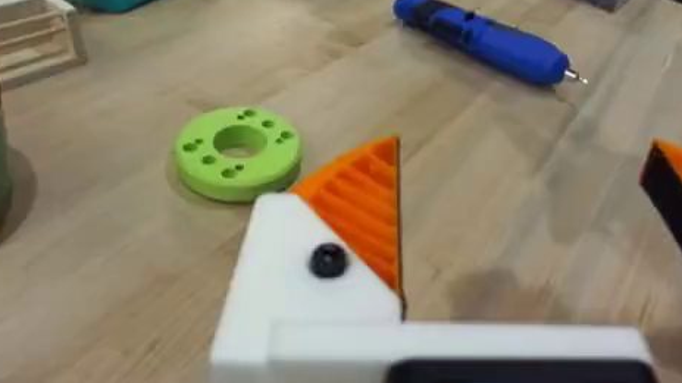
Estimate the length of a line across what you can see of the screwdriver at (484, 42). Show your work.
Real size: about 4.3 cm
Opposite edges: (477, 59), (493, 21)
Apparent size = sqrt((493 - 477)^2 + (59 - 21)^2) = 41 px
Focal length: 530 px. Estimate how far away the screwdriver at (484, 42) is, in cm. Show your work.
Distance from the camera = focal length * real size / apparent size = 530 * 4.3 / 41 = 55.6 cm
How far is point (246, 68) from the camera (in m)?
0.503
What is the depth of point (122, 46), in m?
0.498
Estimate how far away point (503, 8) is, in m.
0.714
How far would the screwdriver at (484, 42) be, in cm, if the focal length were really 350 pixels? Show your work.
Distance from the camera = focal length * real size / apparent size = 350 * 4.3 / 41 = 36.7 cm
